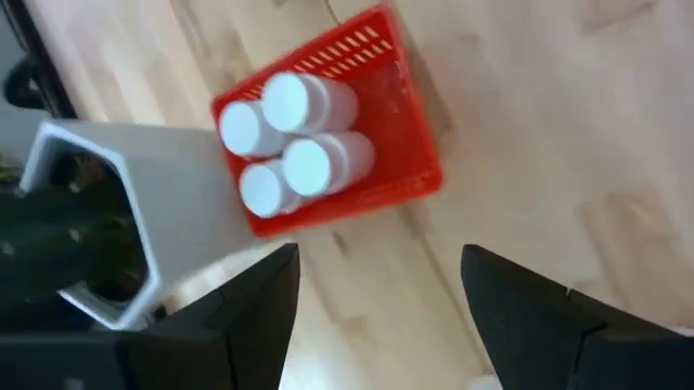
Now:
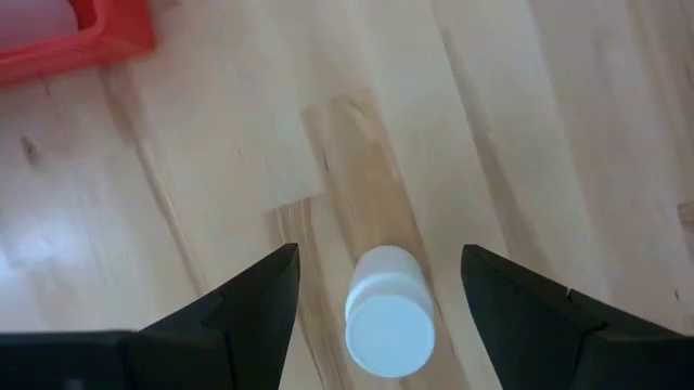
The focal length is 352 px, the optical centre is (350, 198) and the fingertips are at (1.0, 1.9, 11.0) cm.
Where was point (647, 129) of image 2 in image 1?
out of view
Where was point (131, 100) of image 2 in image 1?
[420, 210]
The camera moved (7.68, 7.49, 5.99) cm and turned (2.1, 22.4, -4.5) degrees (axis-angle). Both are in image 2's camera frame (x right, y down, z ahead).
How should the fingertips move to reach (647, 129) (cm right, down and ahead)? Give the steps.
In image 1: out of view, so can't triangulate
Estimated depth ≈ 19.3 cm
Right of the camera ≈ 16.6 cm
Down from the camera ≈ -3.8 cm
Offset = (right, down, depth) − fingertips = (16.6, -3.8, 19.3) − (1.0, 1.9, 11.0) = (15.6, -5.7, 8.3) cm
Is that point where the fingertips would close? no
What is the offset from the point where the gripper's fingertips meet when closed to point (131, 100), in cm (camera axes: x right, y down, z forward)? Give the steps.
In image 1: (420, 210)
Lens distortion: small
Corrected for the turn = (420, 210) rotated by (-2.1, -22.4, 4.5) degrees = (279, 223)
Disparity in x = 279 − 131 = 148 px
Pixels from centre = 279 − 350 = -71 px
Depth = (focal length × move right − pixels from centre × move ahead) ÷ disparity = (352 × 7.68 − (-71) × 5.99) ÷ 148 = (2703.36 − (-425.29)) ÷ 148 = 3128.65 ÷ 148 = 21.1 cm
Right of the camera = (x − centre x) × depth ÷ focal length = (131 − 350) × 21.1 ÷ 352 = -13.1 cm
Down from the camera = (y − centre y) × depth ÷ focal length = (100 − 198) × 21.1 ÷ 352 = -5.9 cm
Offset = (right, down, depth) − fingertips = (-13.1, -5.9, 21.1) − (1.0, 1.9, 11.0) = (-14.1, -7.8, 10.1) cm
Is that point where the fingertips would close? no
